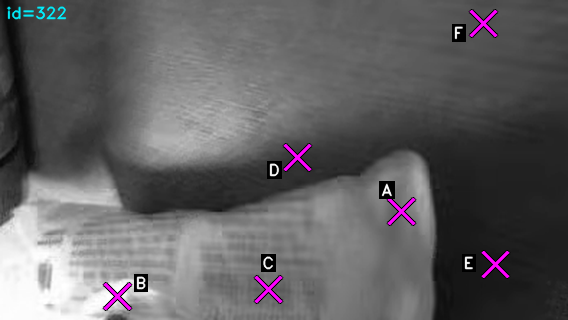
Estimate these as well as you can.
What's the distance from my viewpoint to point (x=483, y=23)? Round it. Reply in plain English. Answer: Close to 7 cm.
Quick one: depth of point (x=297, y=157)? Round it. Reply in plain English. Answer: I'd say 10 cm.
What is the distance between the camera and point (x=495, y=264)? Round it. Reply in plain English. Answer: Maybe 8 cm.
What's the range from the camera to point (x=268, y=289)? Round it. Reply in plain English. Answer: Around 9 cm.
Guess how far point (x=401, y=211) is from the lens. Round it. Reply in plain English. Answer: That's 8 cm.
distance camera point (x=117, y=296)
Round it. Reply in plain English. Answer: Somewhere near 10 cm.
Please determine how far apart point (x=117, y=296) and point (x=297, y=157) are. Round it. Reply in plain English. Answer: My estimate is 5 cm.
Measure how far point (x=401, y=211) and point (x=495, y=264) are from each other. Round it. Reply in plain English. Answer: About 2 cm.
